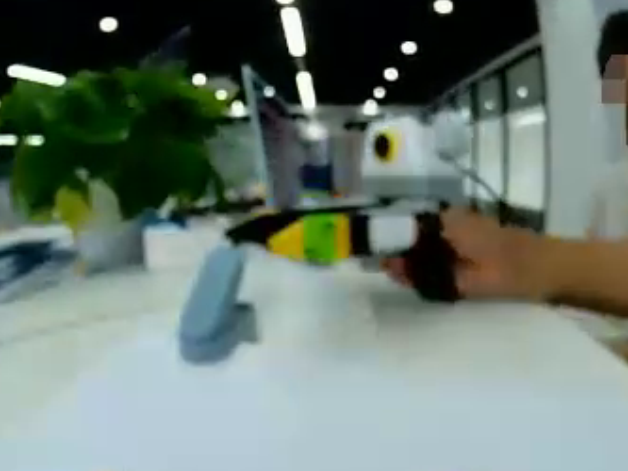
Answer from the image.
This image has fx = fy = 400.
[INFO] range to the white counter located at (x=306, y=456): 13.3 cm.
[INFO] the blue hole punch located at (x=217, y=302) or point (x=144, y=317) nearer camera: The blue hole punch located at (x=217, y=302).
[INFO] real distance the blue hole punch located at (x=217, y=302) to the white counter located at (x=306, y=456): 10.5 cm.
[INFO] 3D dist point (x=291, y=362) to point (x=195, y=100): 38.7 cm.
